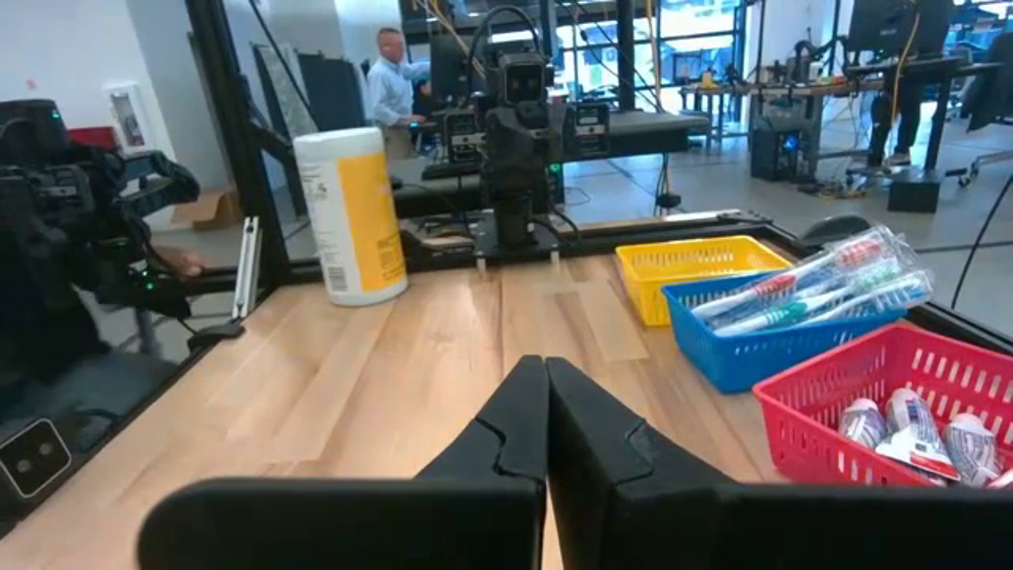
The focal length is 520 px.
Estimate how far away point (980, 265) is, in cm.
263.3
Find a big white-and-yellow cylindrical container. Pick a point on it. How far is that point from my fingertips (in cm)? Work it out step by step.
Where the fingertips would meet: at (552, 377), depth ~ 10.9 cm
Big white-and-yellow cylindrical container: at (339, 155), depth ~ 59.2 cm
Forward = object depth - fingertip depth = 59.2 - 10.9 = 48.3 cm
Right of the fingertips ~ -19.9 cm
Down from the fingertips ~ -17.2 cm
Total distance = sqrt(forward**2 + right**2 + down**2) = sqrt(48.3**2 + (-19.9)**2 + (-17.2)**2) = 55.0 cm
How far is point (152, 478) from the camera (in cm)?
37.7
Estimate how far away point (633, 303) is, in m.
0.58
